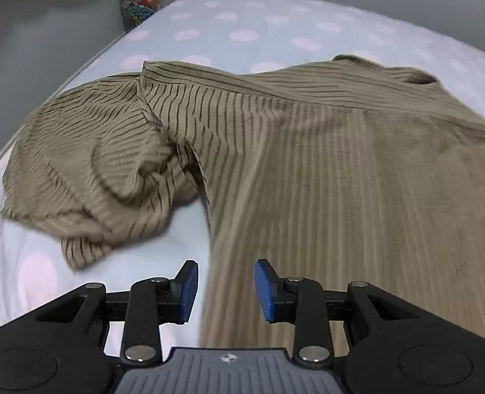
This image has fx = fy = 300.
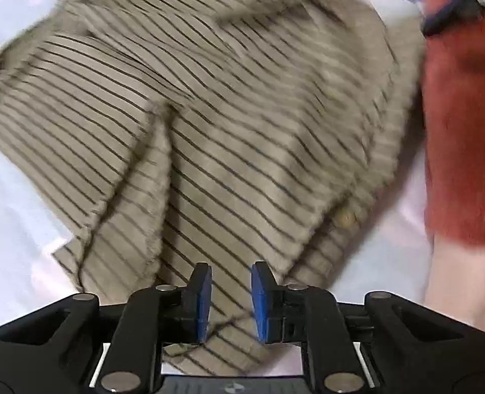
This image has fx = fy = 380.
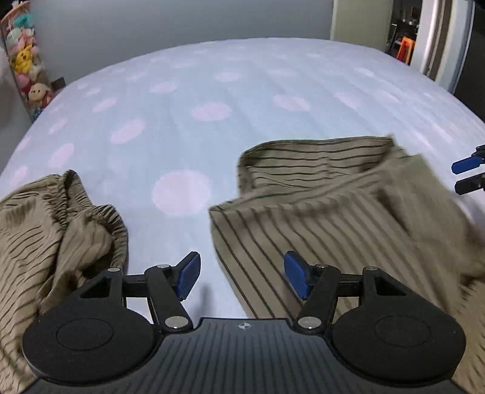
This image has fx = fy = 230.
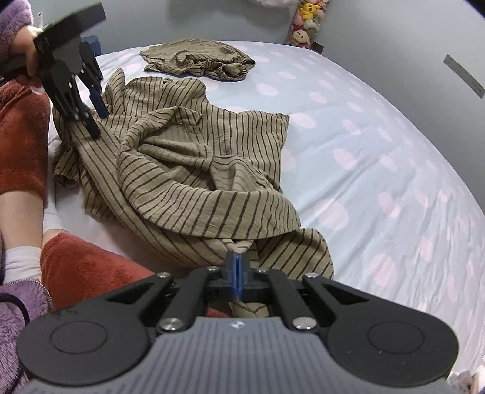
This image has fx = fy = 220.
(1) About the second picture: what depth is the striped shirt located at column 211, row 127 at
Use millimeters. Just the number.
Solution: 293
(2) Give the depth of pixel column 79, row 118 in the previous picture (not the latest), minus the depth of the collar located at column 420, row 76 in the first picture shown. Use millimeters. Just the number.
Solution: -96
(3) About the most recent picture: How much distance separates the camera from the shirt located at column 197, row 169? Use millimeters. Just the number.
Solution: 344
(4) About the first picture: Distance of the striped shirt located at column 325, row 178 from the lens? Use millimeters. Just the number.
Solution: 365
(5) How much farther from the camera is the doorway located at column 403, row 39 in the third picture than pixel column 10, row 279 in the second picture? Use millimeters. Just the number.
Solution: 1452
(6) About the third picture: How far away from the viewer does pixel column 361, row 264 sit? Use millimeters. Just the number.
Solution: 179
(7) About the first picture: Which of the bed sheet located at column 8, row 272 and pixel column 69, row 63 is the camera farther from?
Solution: pixel column 69, row 63
